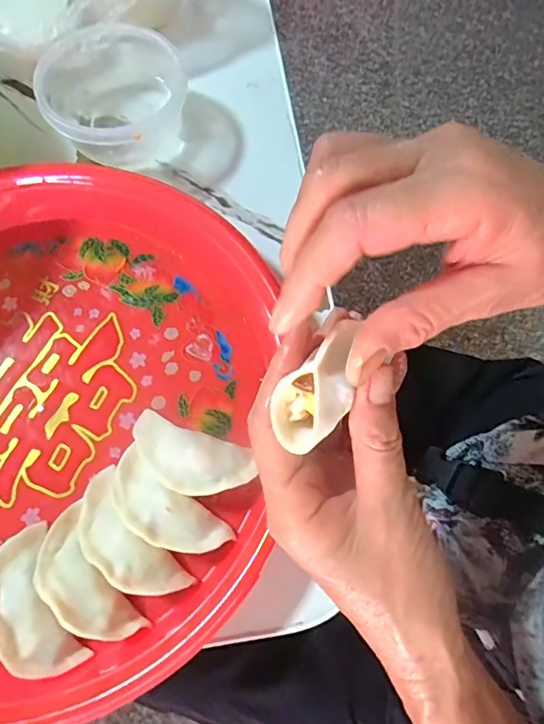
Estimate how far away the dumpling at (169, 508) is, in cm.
27.3
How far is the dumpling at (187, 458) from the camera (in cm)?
28.3
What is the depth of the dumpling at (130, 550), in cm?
26.7
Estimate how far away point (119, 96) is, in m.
0.326
